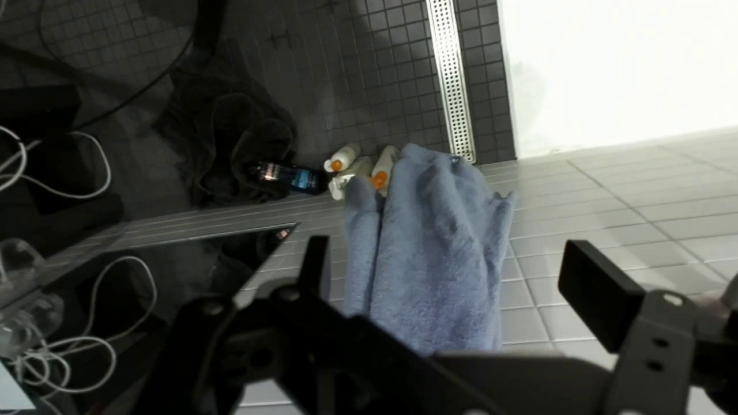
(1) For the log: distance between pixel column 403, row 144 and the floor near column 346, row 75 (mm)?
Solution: 285 millimetres
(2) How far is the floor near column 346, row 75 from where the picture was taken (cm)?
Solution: 133.5 centimetres
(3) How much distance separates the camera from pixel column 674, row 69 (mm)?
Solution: 1198 millimetres
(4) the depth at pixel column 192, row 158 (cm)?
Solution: 141.7 centimetres
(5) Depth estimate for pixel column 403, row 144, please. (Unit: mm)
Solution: 1392 millimetres
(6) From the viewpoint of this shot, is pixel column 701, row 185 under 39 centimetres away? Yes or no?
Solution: no
